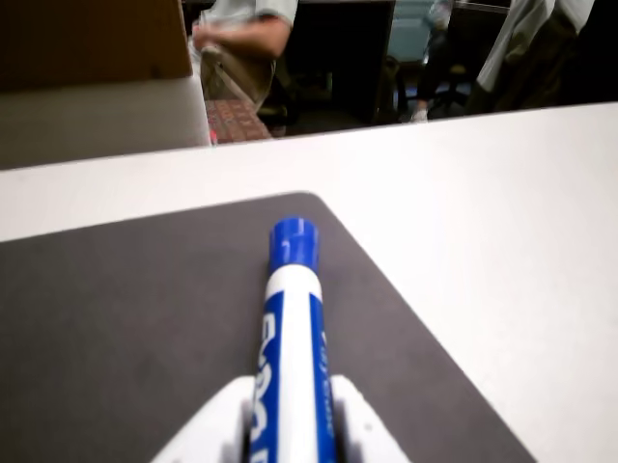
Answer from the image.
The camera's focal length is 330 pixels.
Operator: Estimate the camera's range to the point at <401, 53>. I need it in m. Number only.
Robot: 2.768
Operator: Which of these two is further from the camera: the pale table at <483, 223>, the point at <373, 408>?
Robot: pale table at <483, 223>
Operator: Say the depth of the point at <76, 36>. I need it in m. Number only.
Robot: 0.408
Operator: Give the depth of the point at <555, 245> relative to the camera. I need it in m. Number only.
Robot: 0.141
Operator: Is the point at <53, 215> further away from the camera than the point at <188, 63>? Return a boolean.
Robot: false
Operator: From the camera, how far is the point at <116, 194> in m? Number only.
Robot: 0.166
